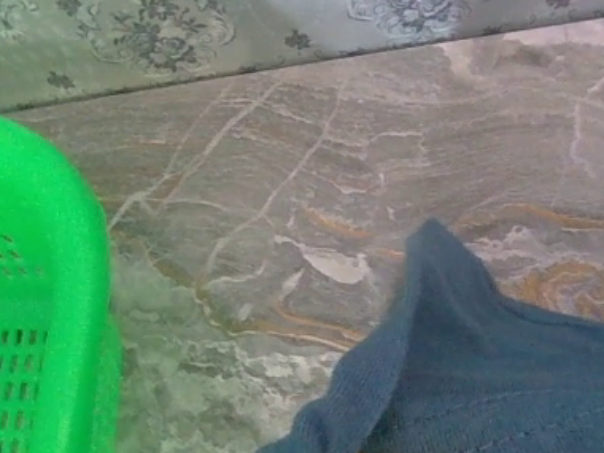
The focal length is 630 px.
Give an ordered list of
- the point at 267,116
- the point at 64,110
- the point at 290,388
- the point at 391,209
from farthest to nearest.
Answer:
the point at 64,110 > the point at 267,116 > the point at 391,209 > the point at 290,388

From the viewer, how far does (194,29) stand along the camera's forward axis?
0.276m

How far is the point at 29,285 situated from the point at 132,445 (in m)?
0.080

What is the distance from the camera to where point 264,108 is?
293 millimetres

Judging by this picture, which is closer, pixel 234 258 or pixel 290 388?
pixel 290 388

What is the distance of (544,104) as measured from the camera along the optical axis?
0.889 ft

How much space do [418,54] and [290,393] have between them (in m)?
0.163

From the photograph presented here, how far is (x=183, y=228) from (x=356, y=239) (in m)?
0.077

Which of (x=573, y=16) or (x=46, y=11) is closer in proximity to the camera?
(x=46, y=11)

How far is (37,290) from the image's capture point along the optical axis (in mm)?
262

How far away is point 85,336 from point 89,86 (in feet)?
0.600

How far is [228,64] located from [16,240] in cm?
12.8

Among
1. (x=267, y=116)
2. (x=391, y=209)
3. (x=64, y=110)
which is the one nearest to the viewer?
(x=391, y=209)

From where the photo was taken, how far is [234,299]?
0.261m

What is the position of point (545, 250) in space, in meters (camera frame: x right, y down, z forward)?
(0.097, 0.010, 0.247)

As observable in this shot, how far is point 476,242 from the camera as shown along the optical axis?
25.3 cm

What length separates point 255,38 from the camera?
0.284 metres

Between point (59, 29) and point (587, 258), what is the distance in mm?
238

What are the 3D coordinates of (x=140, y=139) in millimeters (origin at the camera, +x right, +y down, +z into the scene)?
(-76, -41, 298)

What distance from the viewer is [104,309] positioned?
169 millimetres

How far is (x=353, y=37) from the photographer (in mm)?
287

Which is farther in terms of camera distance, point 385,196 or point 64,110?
point 64,110

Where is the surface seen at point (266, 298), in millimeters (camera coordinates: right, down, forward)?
(-15, 30, 259)
